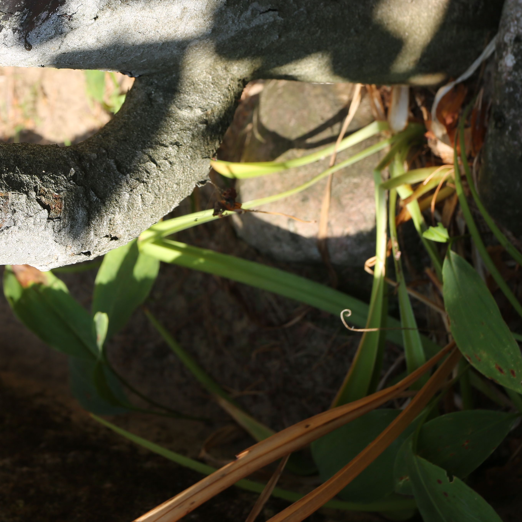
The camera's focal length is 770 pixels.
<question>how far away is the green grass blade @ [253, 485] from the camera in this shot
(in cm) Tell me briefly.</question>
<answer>35.3 centimetres from the camera.</answer>
